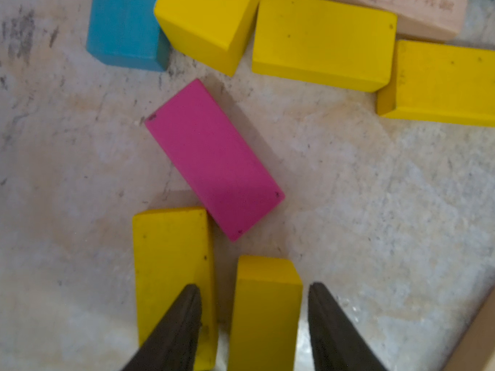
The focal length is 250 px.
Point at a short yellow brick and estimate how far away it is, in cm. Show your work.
Position in the image: (265, 319)
Endpoints: (232, 315), (298, 323)
Apparent span = √((298 - 232)² + (323 - 315)²) = 66 px
Physical span ≈ 2.4 cm
Distance = focal length · physical span / apparent span = 250 · 2.4 / 66 = 9.1 cm
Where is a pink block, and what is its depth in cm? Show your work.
Position in the image: (214, 158)
Endpoints: (169, 99), (259, 220)
Apparent span = √((259 - 169)² + (220 - 99)²) = 151 px
Physical span ≈ 5.9 cm
Distance = focal length · physical span / apparent span = 250 · 5.9 / 151 = 9.8 cm
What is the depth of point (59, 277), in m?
0.11
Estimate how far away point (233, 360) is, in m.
0.09
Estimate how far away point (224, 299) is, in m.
0.11
